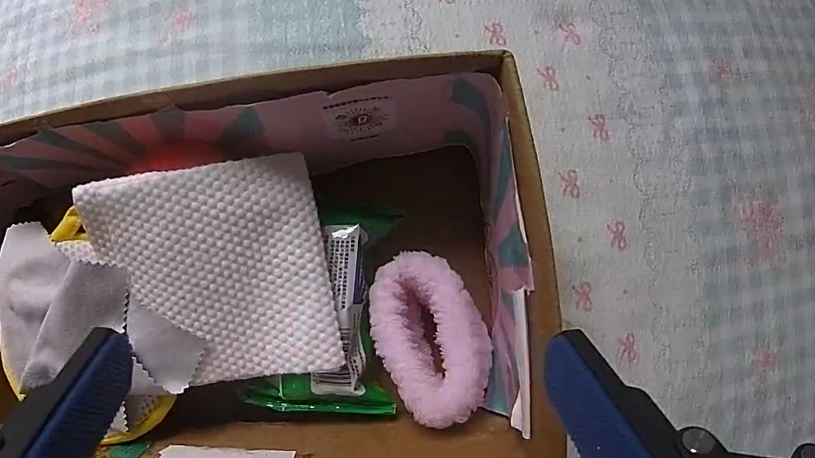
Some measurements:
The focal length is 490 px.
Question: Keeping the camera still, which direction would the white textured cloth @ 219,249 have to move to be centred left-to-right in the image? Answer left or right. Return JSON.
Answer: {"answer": "right"}

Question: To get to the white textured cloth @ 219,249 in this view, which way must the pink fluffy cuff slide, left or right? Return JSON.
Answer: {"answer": "left"}

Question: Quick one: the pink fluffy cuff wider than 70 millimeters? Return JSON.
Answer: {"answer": false}

